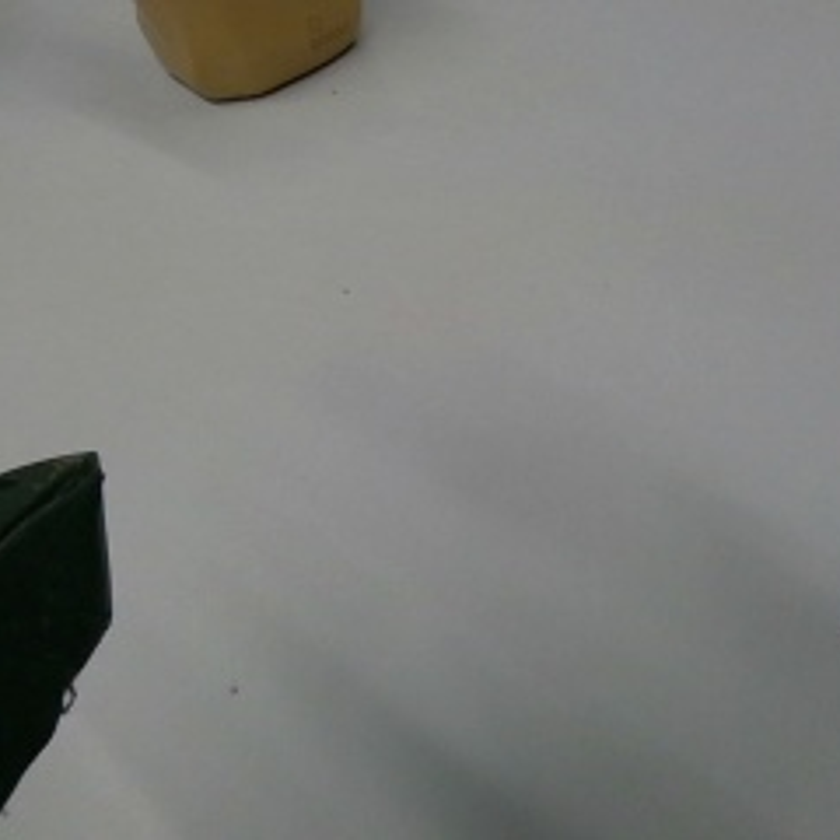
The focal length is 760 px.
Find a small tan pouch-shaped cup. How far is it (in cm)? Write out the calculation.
Position in the image: (236, 43)
Edges: (155, 50), (344, 50)
Apparent span = 344 - 155 = 189 px
Physical span ≈ 7.1 cm
Distance from the camera = focal length · physical span / apparent span = 760 · 7.1 / 189 = 28.6 cm
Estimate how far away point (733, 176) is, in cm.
21.5
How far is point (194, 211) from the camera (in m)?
0.247
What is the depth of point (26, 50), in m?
0.349
